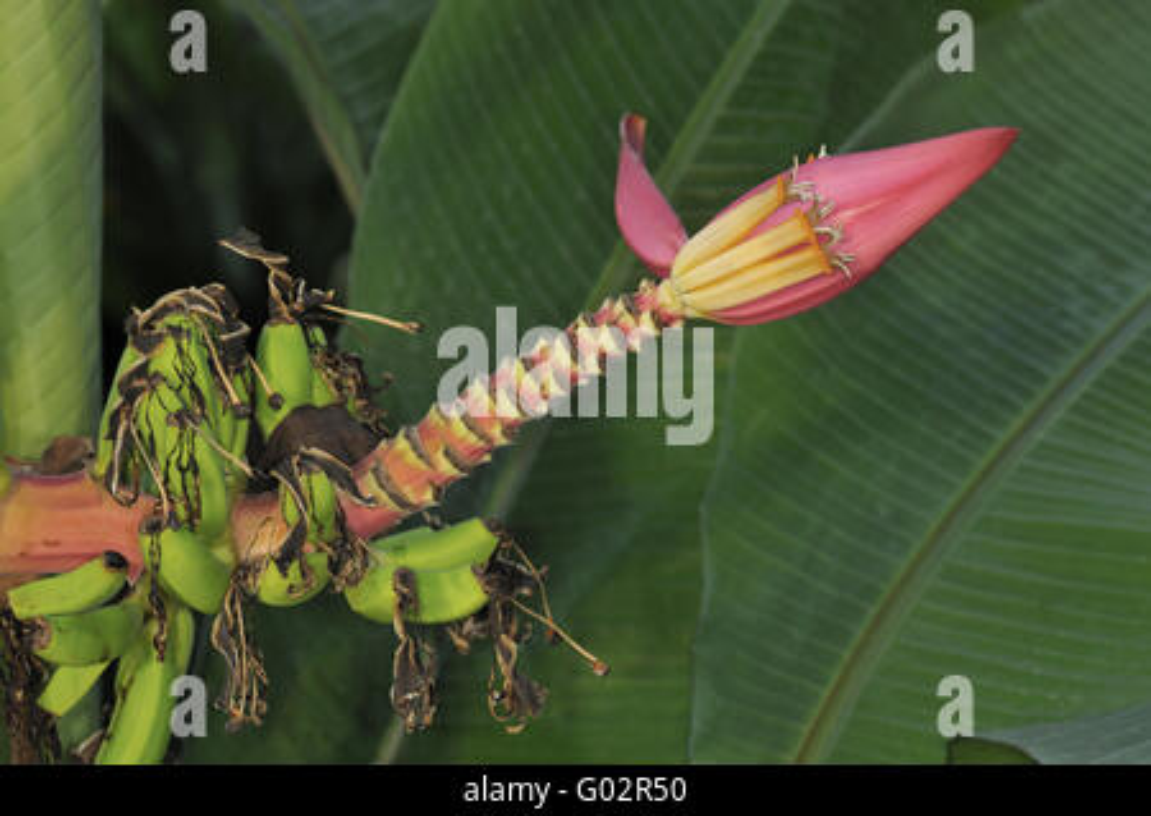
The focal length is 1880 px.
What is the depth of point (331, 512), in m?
0.708
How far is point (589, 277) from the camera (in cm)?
94.7
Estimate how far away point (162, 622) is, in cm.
75.3
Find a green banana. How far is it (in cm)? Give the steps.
Position in the image: (147, 694)
Edge pixels: (121, 763), (180, 604)
Size in the image = √((180 - 121)² + (763 - 604)²) = 170 px
Real size ≈ 7.0 cm
Distance from the camera = focal length · real size / size in the image = 1880 · 7.0 / 170 = 77.4 cm
